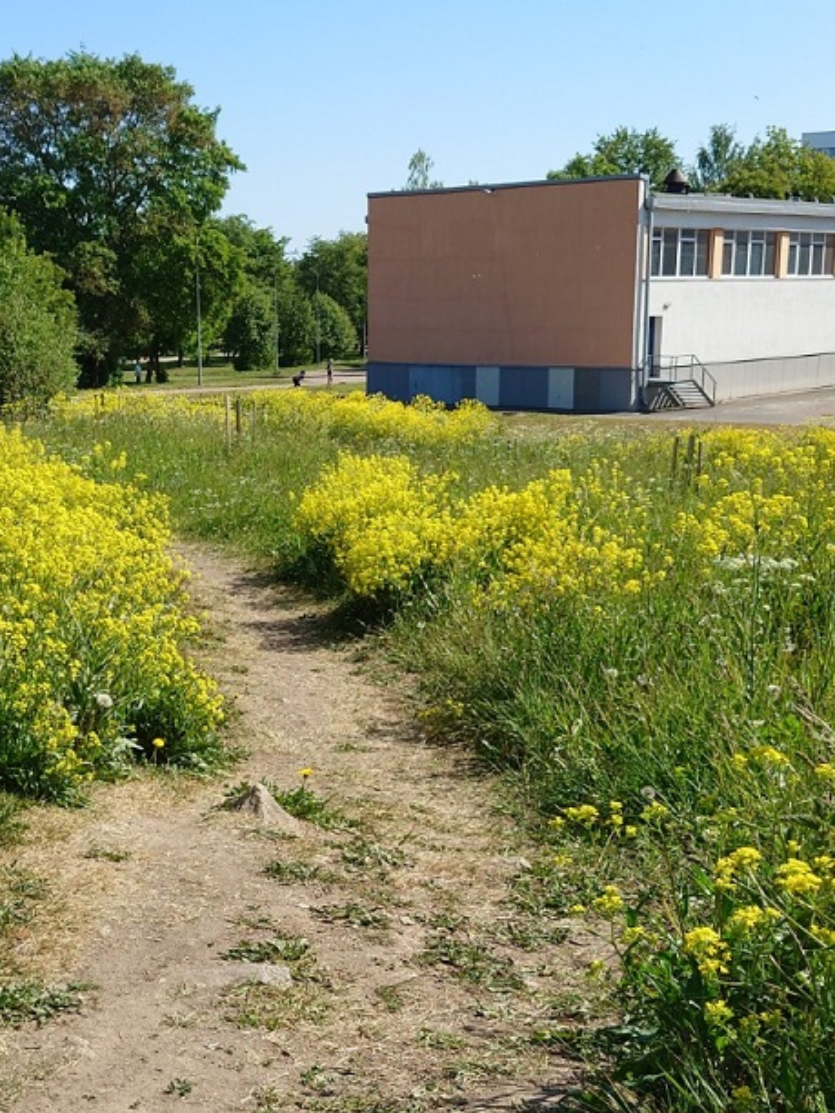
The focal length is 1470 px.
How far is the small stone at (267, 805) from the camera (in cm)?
657.4
